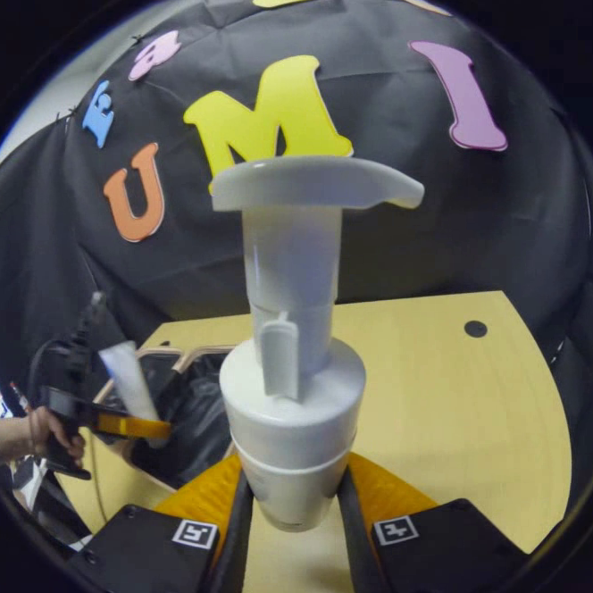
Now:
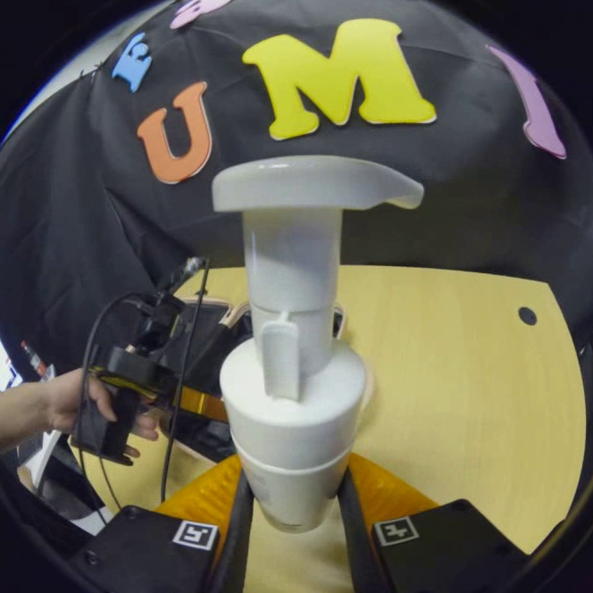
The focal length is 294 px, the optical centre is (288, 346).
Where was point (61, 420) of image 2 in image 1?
[39, 447]
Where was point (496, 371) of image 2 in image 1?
[438, 391]
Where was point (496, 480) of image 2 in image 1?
hidden
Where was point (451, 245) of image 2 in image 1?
[392, 275]
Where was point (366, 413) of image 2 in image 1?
hidden
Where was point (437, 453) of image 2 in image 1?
hidden
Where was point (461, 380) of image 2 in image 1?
[400, 403]
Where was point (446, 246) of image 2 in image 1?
[387, 276]
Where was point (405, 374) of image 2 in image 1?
hidden
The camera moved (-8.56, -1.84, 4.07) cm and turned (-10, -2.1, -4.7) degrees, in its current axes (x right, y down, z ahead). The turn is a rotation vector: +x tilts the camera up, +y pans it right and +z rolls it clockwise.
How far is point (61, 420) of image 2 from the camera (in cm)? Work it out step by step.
Match in image 1: (39, 447)
Lens distortion: too large to triangulate
Depth ≈ 22.5 cm
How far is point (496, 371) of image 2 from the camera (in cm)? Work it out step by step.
Match in image 1: (438, 391)
Lens distortion: too large to triangulate
Depth ≈ 39.7 cm
